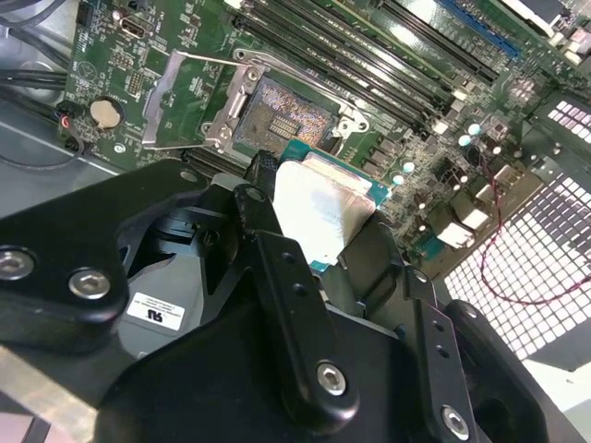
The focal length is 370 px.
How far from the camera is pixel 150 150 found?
0.27 metres

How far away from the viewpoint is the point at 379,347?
86mm

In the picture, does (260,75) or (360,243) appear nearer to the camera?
(360,243)

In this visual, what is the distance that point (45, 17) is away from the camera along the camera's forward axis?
0.23 meters

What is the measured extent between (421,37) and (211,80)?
0.13 meters

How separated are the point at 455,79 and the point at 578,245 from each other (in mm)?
123

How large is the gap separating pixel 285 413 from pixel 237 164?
0.23 meters

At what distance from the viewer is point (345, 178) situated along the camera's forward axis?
13.8 cm

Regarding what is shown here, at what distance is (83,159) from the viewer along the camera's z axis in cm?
26.8

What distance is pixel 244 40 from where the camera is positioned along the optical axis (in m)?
0.23

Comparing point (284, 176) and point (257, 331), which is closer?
point (257, 331)

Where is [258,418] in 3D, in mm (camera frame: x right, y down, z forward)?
(-6, 32, 58)

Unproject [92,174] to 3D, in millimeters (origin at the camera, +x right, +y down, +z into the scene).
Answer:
(-145, -32, 263)

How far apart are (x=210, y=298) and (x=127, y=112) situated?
20.4 centimetres

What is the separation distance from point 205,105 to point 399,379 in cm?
22.1

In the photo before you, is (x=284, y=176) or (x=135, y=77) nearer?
(x=284, y=176)

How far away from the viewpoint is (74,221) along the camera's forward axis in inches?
2.75

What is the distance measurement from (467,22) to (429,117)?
2.24 inches

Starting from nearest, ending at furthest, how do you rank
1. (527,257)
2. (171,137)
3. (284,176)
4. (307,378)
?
(307,378)
(284,176)
(527,257)
(171,137)

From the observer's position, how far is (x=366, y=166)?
0.875 feet

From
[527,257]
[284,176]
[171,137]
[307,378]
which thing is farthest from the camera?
[171,137]

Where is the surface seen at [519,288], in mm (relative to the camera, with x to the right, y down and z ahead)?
(141, 43, 226)

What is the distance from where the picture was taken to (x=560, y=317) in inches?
7.76
